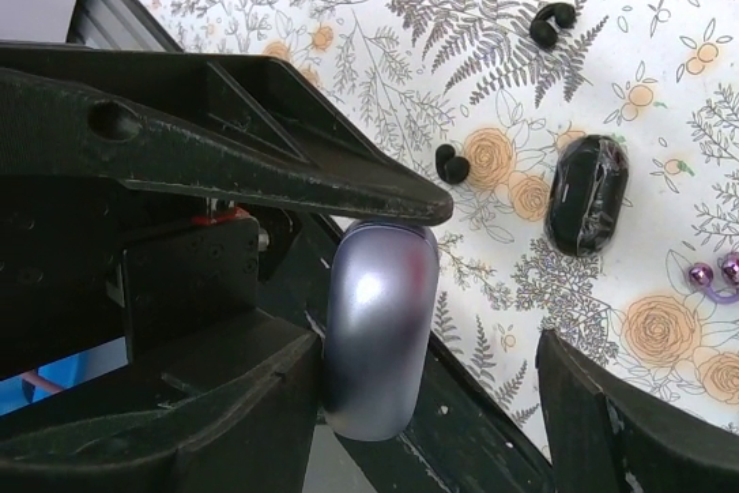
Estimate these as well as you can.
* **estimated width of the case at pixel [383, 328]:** 2.6 centimetres
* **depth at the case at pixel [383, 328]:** 12.9 centimetres
